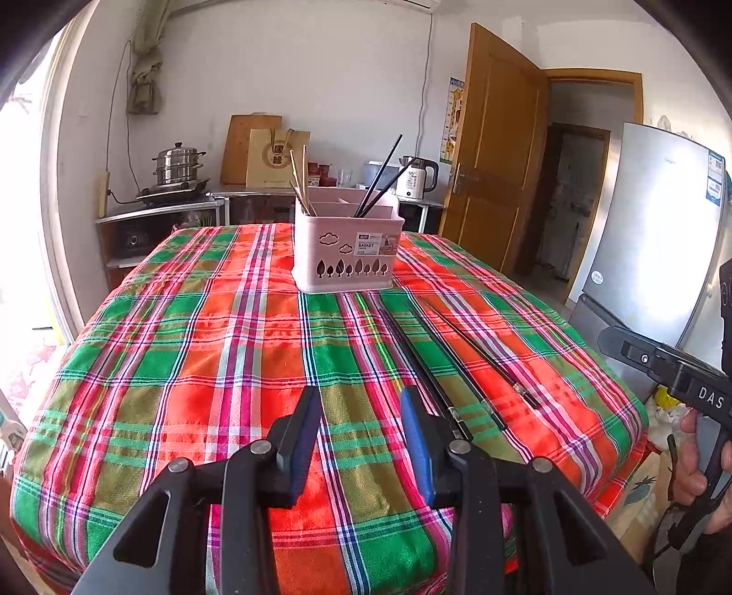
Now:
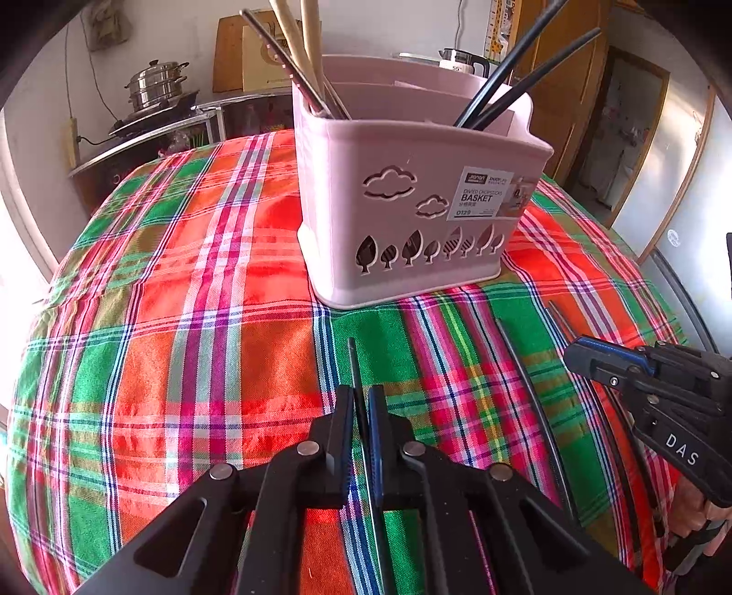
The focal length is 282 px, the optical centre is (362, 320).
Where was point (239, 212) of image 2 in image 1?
[261, 260]
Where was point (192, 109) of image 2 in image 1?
[207, 195]
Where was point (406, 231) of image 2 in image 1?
[337, 259]
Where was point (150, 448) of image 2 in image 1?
[218, 326]
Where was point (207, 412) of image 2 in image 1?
[250, 316]
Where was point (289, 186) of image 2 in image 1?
[286, 252]
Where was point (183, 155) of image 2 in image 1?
[215, 229]
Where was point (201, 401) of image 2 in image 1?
[247, 313]
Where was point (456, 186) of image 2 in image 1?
[355, 240]
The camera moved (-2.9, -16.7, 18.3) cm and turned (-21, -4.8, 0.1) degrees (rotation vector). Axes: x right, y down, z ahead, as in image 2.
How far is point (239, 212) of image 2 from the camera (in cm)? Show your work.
Same point in image 1: (261, 260)
Lens distortion: too large to triangulate
Estimated depth ≈ 22.4 cm
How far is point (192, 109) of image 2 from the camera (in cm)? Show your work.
Same point in image 1: (207, 195)
Lens distortion: too large to triangulate
Estimated depth ≈ 64.2 cm
